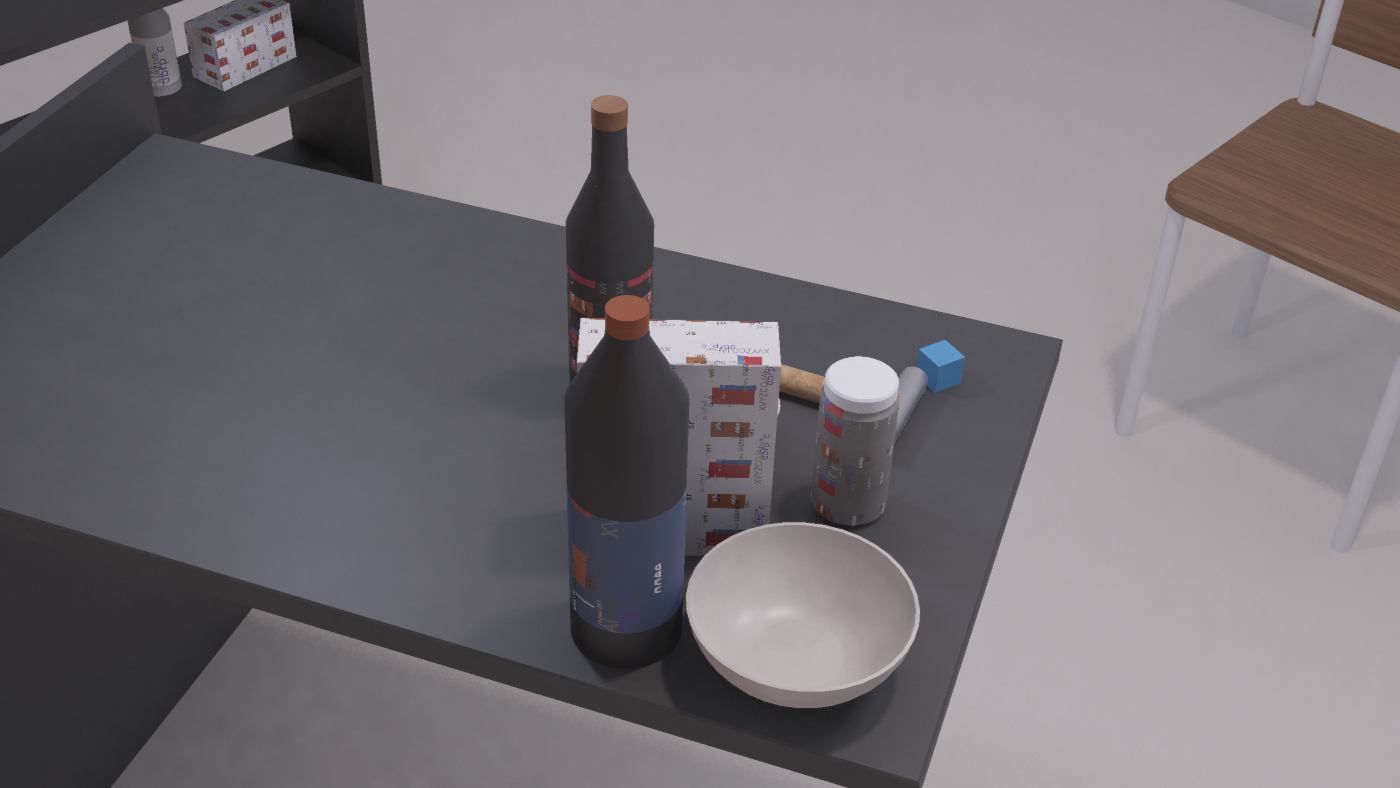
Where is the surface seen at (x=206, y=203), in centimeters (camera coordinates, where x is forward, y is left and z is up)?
(179.6, 52.3, 20.2)

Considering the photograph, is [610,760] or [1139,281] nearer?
[610,760]

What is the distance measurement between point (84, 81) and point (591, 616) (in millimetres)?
908

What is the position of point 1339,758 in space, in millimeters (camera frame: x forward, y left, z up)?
(2243, -847, -483)

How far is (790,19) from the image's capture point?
152.68 inches

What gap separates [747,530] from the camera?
134.1 cm

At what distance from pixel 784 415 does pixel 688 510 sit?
8.35 inches

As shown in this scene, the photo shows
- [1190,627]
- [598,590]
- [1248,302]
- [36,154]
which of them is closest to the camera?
[598,590]

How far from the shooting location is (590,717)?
226.0 cm

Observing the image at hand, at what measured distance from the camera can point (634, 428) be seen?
115.7 centimetres

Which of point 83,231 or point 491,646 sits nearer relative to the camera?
point 491,646

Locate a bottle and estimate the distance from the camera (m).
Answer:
(626, 494), 1.190 m

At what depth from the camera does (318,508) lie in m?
1.434

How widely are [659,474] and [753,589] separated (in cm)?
20.1

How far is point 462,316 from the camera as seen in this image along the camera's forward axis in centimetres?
165.3

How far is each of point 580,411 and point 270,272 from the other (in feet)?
2.137

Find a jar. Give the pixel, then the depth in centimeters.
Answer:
(855, 440), 137.0 centimeters

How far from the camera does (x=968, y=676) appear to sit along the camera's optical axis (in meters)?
2.336

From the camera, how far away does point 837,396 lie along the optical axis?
1.356 meters
